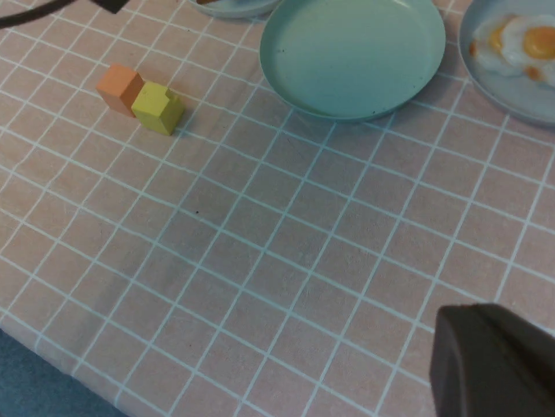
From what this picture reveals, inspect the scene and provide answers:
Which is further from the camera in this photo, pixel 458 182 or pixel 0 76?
pixel 0 76

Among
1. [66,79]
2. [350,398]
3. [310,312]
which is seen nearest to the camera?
[350,398]

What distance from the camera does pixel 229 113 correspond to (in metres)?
0.55

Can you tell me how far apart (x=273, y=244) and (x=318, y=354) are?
0.350 feet

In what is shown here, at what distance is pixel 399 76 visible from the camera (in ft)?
1.76

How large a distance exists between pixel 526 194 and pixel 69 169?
446 millimetres

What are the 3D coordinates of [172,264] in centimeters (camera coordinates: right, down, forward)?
(-9.8, 5.2, 48.6)

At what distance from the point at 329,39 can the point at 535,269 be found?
1.018 ft

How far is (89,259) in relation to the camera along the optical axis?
50.1 centimetres

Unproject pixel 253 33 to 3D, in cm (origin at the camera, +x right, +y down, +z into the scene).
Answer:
(-2.7, -19.7, 59.6)

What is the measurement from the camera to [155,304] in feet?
1.55

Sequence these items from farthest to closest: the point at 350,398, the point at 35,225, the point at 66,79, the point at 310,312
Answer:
the point at 66,79, the point at 35,225, the point at 310,312, the point at 350,398

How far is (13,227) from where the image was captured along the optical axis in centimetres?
53.1

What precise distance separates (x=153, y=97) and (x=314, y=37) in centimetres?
18.7

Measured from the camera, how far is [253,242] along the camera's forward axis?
1.585 ft

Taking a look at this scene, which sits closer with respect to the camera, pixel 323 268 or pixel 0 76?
pixel 323 268

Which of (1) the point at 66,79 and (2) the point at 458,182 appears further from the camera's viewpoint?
(1) the point at 66,79

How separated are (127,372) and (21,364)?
1.02 meters

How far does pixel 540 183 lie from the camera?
0.47m

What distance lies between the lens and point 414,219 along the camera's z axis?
47.0 cm

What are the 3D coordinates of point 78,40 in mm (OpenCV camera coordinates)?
(-240, -203, 634)

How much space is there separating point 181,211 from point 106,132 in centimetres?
13.7

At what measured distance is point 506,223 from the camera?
1.496 feet
